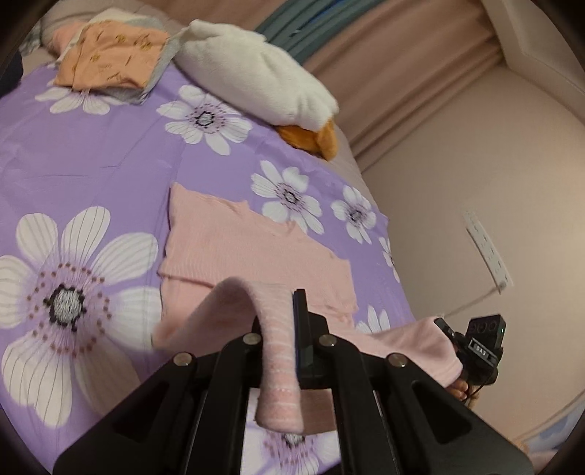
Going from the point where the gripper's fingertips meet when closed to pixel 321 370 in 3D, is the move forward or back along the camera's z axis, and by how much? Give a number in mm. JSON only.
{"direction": "back", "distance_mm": 56}

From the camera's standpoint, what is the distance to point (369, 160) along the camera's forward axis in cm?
162.5

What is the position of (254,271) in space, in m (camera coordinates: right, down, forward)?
(-0.063, 0.051, 0.350)

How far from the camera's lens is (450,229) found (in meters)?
1.06

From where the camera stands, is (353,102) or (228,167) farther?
(353,102)

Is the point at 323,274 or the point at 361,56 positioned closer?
the point at 323,274

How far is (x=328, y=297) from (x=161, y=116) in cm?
54.4

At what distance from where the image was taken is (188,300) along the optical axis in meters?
0.24

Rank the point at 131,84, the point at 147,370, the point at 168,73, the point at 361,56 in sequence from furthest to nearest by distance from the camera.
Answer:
the point at 361,56 > the point at 168,73 > the point at 131,84 > the point at 147,370

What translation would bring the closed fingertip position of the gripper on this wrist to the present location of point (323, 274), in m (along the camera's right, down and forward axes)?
(0.063, 0.041, 0.342)

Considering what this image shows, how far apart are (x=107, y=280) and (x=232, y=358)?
0.21 metres

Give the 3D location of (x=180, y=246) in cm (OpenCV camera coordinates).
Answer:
(-15.3, 1.0, 27.6)

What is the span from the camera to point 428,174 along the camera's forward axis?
1266 millimetres

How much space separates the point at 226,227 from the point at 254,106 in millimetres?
361

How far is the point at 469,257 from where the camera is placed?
0.93 meters

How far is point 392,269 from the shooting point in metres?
0.84

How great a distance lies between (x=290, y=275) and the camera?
1.330ft

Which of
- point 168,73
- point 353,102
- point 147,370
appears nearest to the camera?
point 147,370

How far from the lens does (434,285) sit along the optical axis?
1.04 metres

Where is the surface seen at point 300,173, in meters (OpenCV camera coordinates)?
(0.019, -0.195, 0.649)

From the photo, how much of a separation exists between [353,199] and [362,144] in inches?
39.01

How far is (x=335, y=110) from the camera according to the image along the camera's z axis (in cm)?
65.4

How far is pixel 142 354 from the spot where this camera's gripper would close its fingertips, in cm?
18.3

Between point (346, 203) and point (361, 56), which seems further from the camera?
point (361, 56)

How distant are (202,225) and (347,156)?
1.01m

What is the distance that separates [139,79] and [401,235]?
1.46 metres

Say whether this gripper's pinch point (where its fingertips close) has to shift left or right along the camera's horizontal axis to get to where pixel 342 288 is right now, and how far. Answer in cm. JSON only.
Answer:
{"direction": "right", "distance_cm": 10.6}
